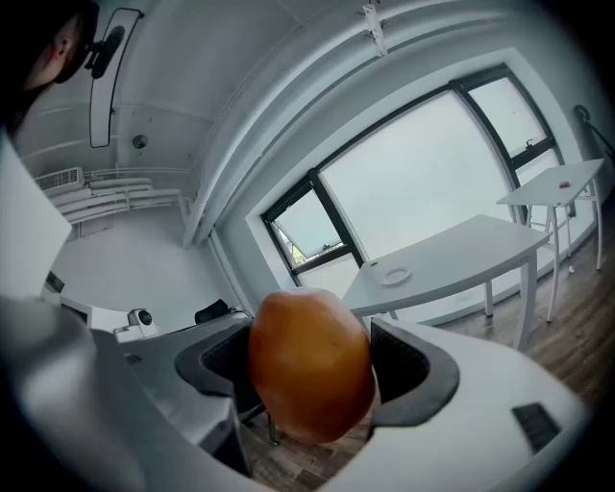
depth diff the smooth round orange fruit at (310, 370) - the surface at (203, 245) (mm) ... -1967
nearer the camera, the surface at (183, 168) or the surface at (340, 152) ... surface at (340, 152)
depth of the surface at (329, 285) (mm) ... 1701
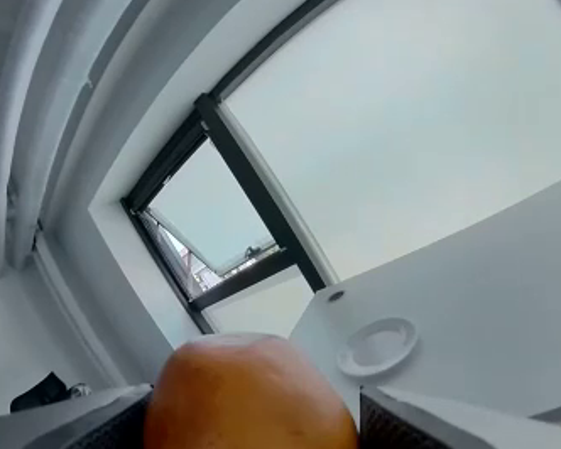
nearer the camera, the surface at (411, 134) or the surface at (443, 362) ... surface at (443, 362)
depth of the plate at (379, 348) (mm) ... 402
